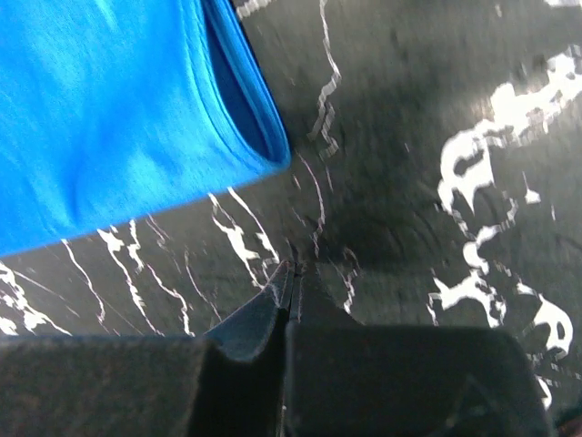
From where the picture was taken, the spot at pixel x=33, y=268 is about 9 inches away.
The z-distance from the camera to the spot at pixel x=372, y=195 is 5 inches.
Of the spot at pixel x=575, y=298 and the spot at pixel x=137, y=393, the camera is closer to the spot at pixel x=137, y=393.
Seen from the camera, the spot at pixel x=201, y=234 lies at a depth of 7 inches.
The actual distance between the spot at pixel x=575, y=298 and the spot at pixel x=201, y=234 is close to 6 inches.
